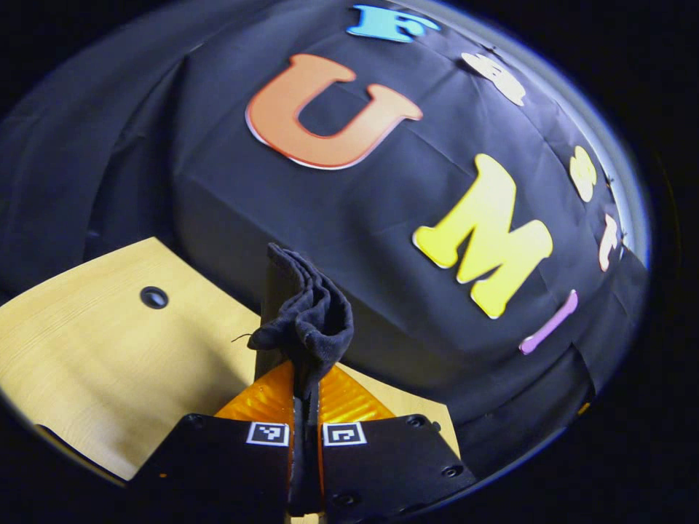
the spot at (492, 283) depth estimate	19.3 inches
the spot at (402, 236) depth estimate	17.7 inches
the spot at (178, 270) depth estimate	15.0 inches
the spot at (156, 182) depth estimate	15.4 inches
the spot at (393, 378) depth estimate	22.9 inches
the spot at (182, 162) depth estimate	14.5 inches
